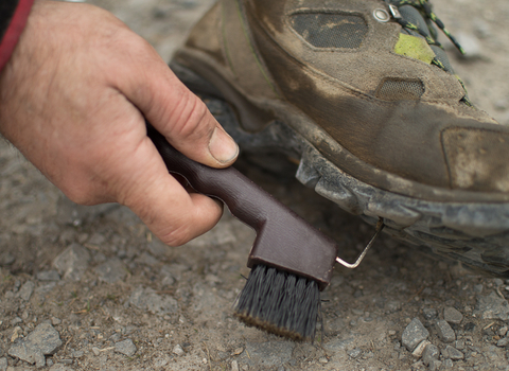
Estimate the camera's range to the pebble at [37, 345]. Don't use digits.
Two hundred seventy millimetres.

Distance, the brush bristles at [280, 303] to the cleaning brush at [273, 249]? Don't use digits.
Twenty-six millimetres.

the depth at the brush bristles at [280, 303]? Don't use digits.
Two hundred fifty-nine millimetres.

